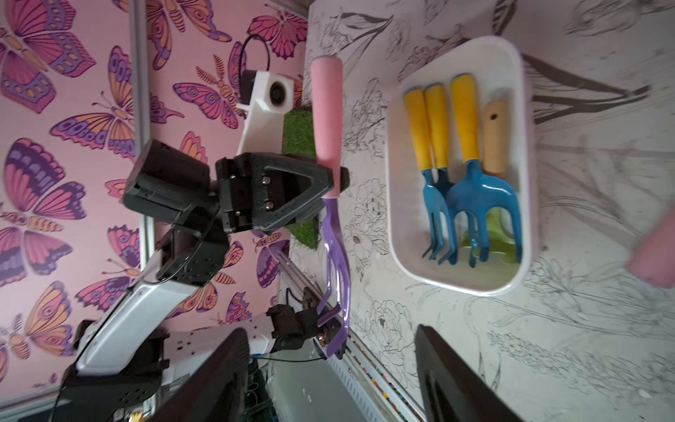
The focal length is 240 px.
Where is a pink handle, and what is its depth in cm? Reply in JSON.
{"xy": [327, 65], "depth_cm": 16.4}
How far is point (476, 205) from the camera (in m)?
0.270
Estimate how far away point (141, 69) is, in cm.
53.7
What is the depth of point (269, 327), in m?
0.517
